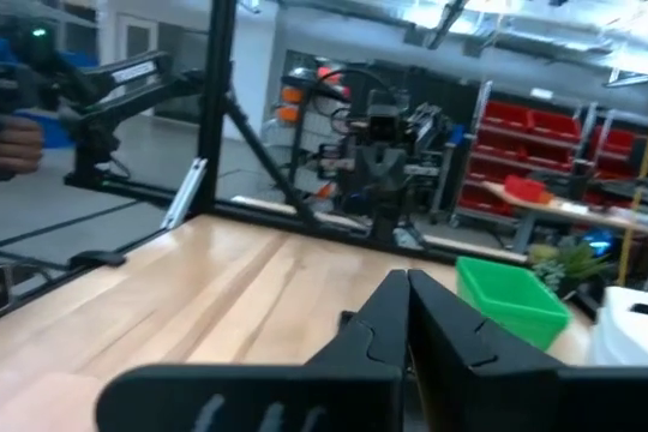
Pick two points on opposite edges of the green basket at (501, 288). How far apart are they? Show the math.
Physical size ≈ 16.9 cm
Edges: (457, 260), (563, 329)
Size in the image = sqrt((563 - 457)^2 + (329 - 260)^2) = 126 px
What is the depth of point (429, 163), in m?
0.57
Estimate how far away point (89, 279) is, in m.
0.45
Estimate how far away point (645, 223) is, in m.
2.43
